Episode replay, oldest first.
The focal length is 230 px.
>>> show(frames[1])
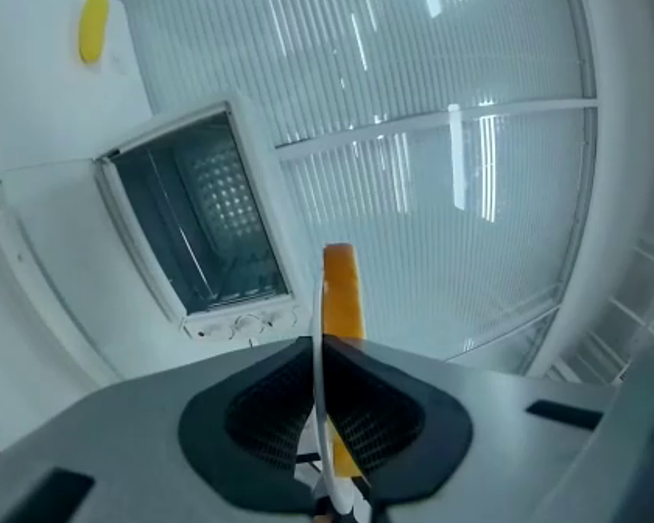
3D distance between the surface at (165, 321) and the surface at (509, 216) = 1085 millimetres
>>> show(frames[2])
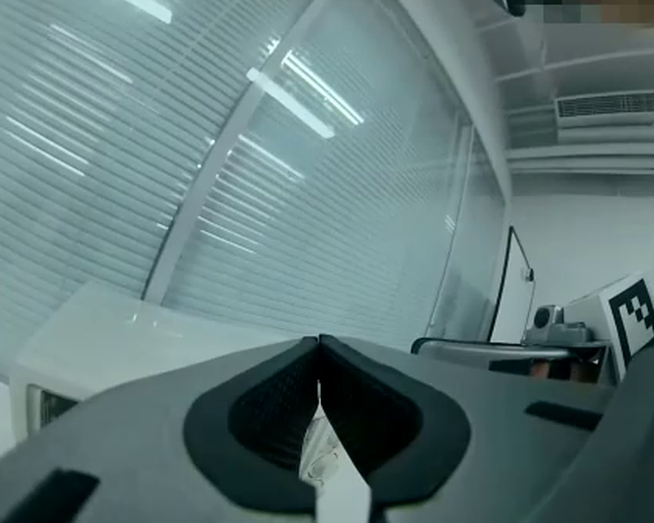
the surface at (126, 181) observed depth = 309 millimetres
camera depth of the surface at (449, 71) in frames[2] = 914 millimetres
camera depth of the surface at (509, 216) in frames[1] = 754 millimetres
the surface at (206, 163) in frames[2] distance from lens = 390 millimetres
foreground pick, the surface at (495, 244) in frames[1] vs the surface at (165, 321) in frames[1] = the surface at (165, 321) in frames[1]
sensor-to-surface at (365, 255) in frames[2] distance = 728 millimetres
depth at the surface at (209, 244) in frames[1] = 578 millimetres
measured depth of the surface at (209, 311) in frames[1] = 423 millimetres
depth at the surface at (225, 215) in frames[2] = 440 millimetres
